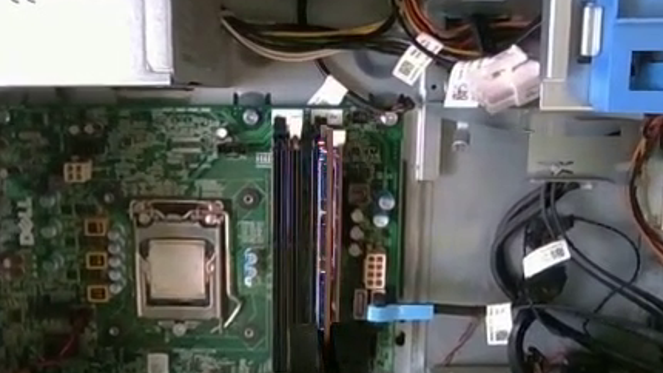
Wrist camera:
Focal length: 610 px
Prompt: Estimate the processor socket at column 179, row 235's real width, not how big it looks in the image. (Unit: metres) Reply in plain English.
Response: To grasp the processor socket at column 179, row 235, the gripper must open about 0.049 m.

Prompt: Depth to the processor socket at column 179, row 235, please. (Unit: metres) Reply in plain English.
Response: From the viewpoint of this photo, the processor socket at column 179, row 235 is 0.327 m away.

